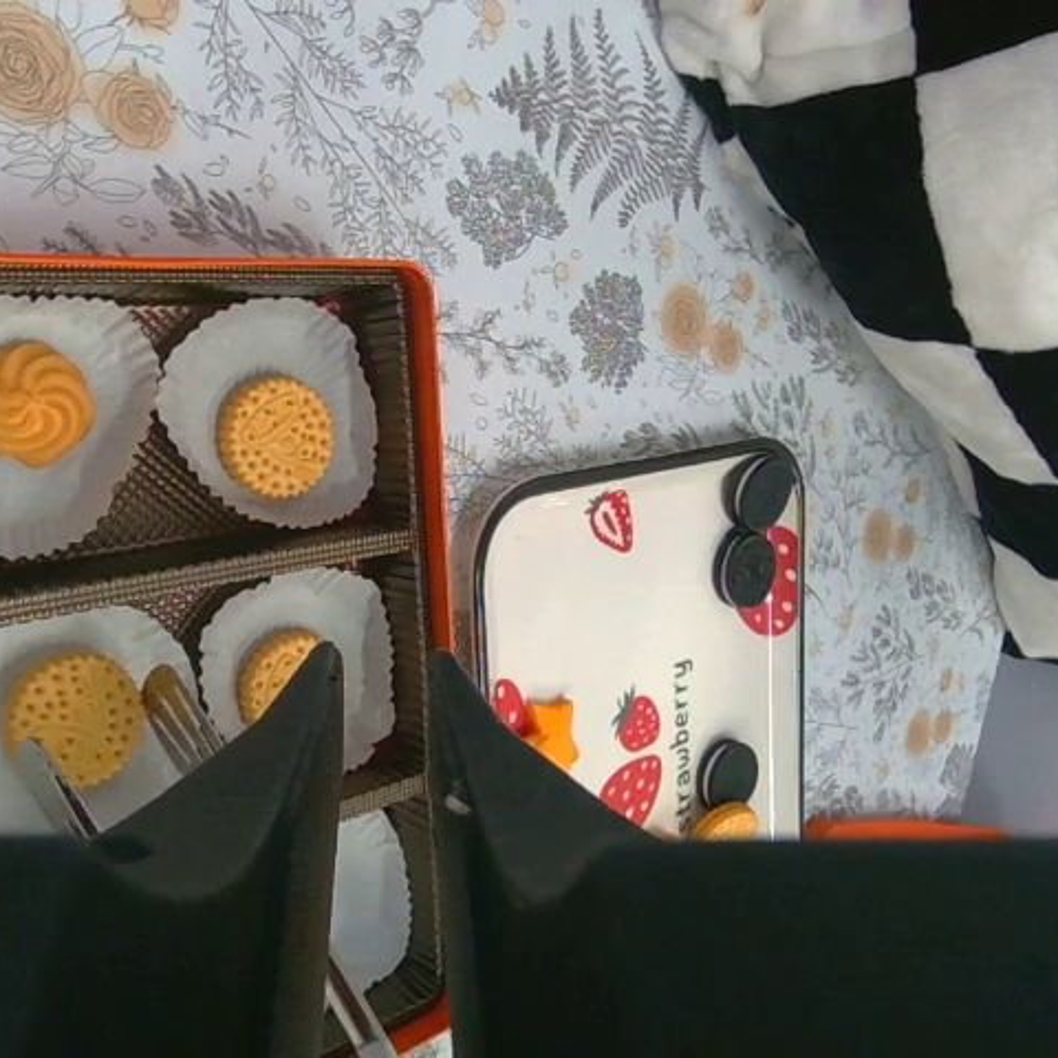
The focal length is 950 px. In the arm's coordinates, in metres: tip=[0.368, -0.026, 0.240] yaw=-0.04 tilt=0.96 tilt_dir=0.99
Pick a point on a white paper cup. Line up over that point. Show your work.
White paper cup: pixel (9, 508)
Going straight down, the gripper lands at: (21, 548)
Offset right in the image ≈ -0.001 m
Offset up in the image ≈ 0.013 m
Image right, in the arm's axes = (cos(yaw), sin(yaw)) = (cos(-0.04), sin(-0.04)) = (0.999, -0.040)
Image up, in the arm's axes = (-sin(yaw), cos(yaw)) = (0.040, 0.999)
Move = offset right · image right + offset up · image up = -0.001 · (0.999, -0.040) + 0.013 · (0.040, 0.999) = (0.000, 0.013) m
Target = tip + move = (0.368, -0.026) + (0.000, 0.013) = (0.368, -0.013) m
Distance to move = √(0.000² + 0.013²) = 0.013 m
Lined up to begin with (within 0.02 m)? 0.013 < 0.02, so yes
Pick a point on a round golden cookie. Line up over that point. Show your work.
Round golden cookie: pixel (76, 706)
Going straight down, the gripper lands at: (21, 548)
Offset right in the image ≈ 0.016 m
Offset up in the image ≈ -0.057 m
Image right, in the arm's axes = (cos(yaw), sin(yaw)) = (cos(-0.04), sin(-0.04)) = (0.999, -0.040)
Image up, in the arm's axes = (-sin(yaw), cos(yaw)) = (0.040, 0.999)
Move = offset right · image right + offset up · image up = 0.016 · (0.999, -0.040) + (-0.057) · (0.040, 0.999) = (0.014, -0.058) m
Target = tip + move = (0.368, -0.026) + (0.014, -0.058) = (0.382, -0.084) m
Distance to move = √(0.014² + (-0.058)²) = 0.060 m
Lined up to begin with (within 0.02 m)? 0.060 ≥ 0.02, so no
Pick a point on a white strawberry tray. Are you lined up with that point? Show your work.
White strawberry tray: pixel (607, 629)
Going straight down, the gripper lands at: (21, 548)
Offset right in the image ≈ 0.308 m
Offset up in the image ≈ -0.064 m
Image right, in the arm's axes = (cos(yaw), sin(yaw)) = (cos(-0.04), sin(-0.04)) = (0.999, -0.040)
Image up, in the arm's axes = (-sin(yaw), cos(yaw)) = (0.040, 0.999)
Move = offset right · image right + offset up · image up = 0.308 · (0.999, -0.040) + (-0.064) · (0.040, 0.999) = (0.305, -0.076) m
Target = tip + move = (0.368, -0.026) + (0.305, -0.076) = (0.673, -0.102) m
Distance to move = √(0.305² + (-0.076)²) = 0.314 m
Lined up (within 0.02 m)? 0.314 ≥ 0.02, so no
